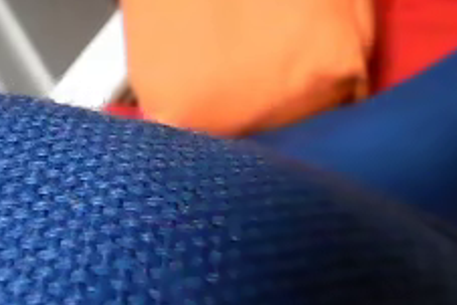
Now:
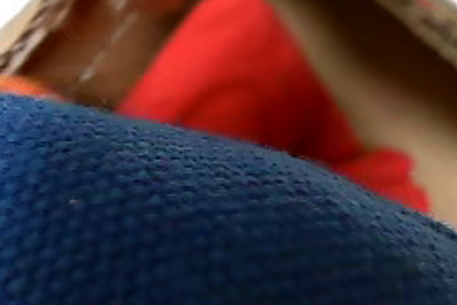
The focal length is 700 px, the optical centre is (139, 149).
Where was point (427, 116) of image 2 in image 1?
out of view
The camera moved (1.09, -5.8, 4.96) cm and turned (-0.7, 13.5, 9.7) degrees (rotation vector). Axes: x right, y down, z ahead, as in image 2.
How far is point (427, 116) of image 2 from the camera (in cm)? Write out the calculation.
Match in image 1: out of view, so can't triangulate
Estimated depth: about 16.3 cm
